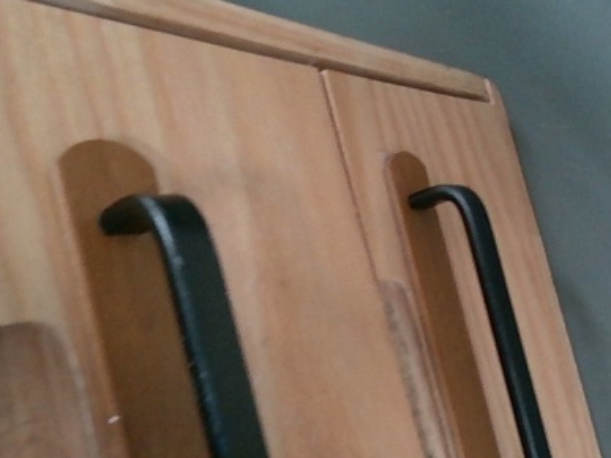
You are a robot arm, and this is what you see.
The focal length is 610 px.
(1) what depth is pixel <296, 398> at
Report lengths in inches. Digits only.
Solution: 7.9
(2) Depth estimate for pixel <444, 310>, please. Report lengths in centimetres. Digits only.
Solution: 26.8
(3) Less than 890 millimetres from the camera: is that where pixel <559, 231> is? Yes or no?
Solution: yes
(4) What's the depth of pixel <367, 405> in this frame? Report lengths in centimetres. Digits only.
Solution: 22.0
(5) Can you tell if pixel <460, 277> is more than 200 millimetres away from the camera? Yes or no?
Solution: yes
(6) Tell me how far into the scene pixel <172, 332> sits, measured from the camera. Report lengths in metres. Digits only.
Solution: 0.169
